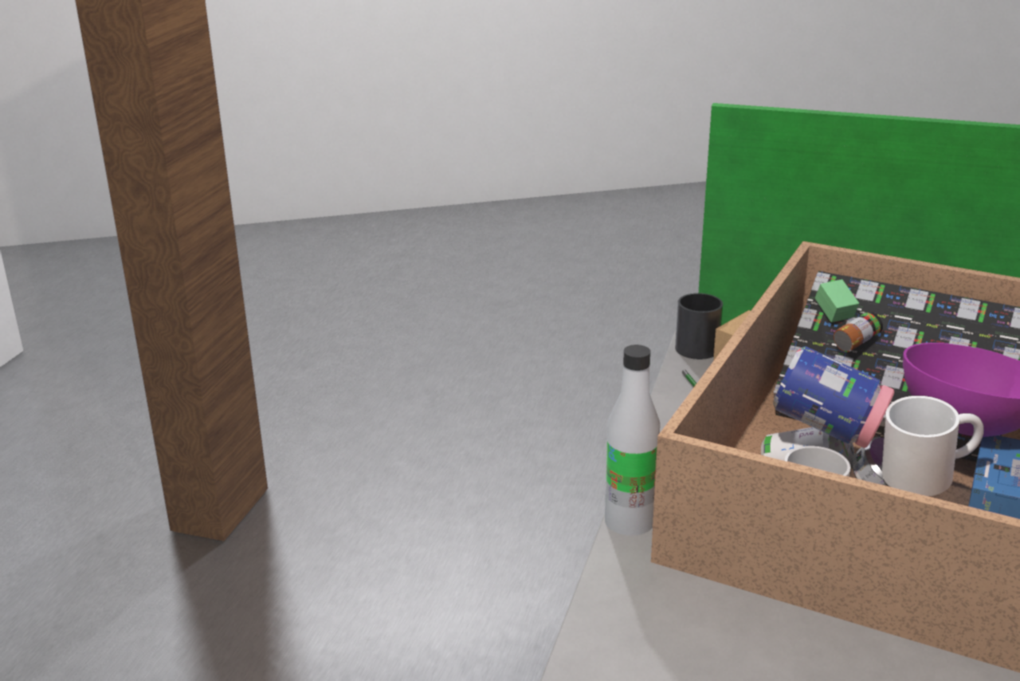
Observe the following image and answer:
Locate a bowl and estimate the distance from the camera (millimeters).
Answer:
(970, 375), 1506 millimeters

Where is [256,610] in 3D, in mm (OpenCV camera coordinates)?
(-547, 581, 2516)

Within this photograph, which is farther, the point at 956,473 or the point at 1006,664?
the point at 956,473

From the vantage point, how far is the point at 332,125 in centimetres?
441.3

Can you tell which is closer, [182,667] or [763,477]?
[763,477]

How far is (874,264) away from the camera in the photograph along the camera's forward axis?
66.06 inches

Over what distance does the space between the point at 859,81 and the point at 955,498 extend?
3.74 m

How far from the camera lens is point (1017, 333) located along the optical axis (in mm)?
1542

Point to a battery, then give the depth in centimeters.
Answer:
(857,331), 154.9 centimeters

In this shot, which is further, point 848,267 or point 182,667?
point 182,667

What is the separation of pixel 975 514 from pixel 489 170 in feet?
11.98

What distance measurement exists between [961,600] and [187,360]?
178.0 cm

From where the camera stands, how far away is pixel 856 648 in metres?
1.21

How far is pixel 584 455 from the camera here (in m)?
3.04

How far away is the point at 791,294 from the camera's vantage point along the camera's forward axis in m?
1.67

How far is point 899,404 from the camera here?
1347 millimetres

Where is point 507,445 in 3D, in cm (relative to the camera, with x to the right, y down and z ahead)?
(-0.7, 27.7, 308.8)

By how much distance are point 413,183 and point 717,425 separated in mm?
3300

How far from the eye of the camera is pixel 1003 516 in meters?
1.12
